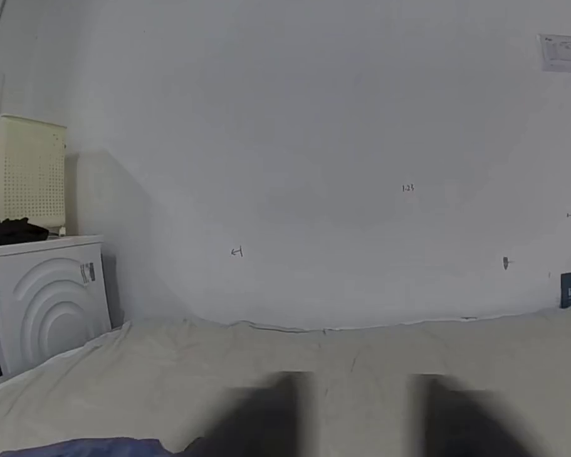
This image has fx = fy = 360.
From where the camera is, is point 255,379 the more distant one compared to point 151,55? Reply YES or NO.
NO
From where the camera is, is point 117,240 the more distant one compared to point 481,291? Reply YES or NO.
YES
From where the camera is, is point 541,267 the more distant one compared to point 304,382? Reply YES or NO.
YES
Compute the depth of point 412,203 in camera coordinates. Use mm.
1159 millimetres
